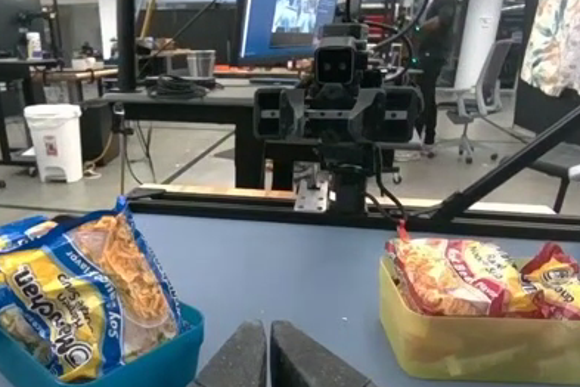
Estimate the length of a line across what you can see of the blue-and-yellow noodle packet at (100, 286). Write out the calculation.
Real size ≈ 12.1 cm
Opposite edges: (9, 330), (155, 261)
Size in pixels = sqrt((155 - 9)^2 + (330 - 261)^2) = 161 px
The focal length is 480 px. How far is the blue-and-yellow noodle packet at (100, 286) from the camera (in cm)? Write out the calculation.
Depth = focal length * real size / size in pixels = 480 * 12.1 / 161 = 36.1 cm
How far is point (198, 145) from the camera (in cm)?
500.6
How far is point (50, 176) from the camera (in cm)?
412.4
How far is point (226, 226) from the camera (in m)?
0.75
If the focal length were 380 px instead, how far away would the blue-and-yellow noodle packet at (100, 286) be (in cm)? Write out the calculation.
Depth = focal length * real size / size in pixels = 380 * 12.1 / 161 = 28.6 cm
